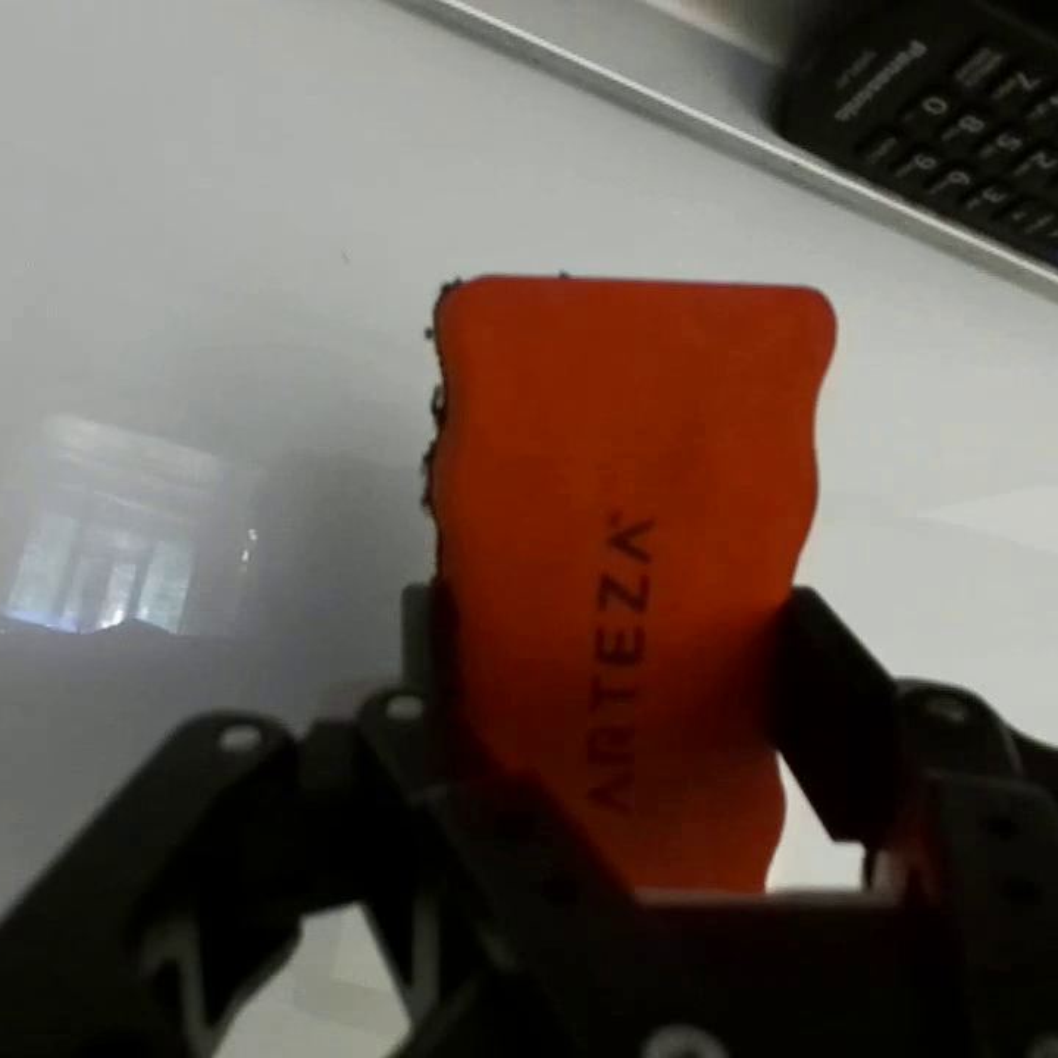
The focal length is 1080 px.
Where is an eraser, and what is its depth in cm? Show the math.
Position in the image: (635, 579)
Opposite edges: (436, 576), (788, 591)
Size in the image = sqrt((788 - 436)^2 + (591 - 576)^2) = 352 px
True size ≈ 5.0 cm
Depth = focal length * true size / size in the image = 1080 * 5.0 / 352 = 15.3 cm
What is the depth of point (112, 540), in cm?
23.3
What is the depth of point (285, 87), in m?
0.244
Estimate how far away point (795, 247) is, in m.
0.284
